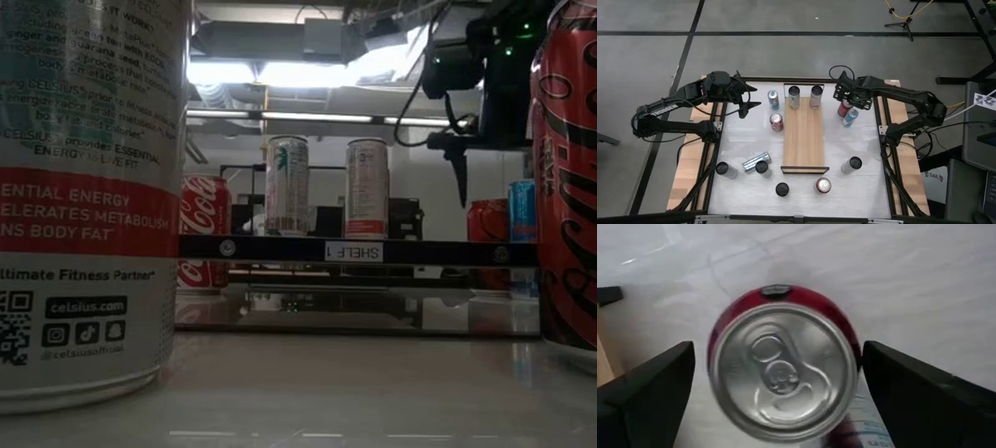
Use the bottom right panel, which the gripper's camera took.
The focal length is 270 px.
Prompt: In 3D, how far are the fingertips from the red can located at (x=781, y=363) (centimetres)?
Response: 2.8

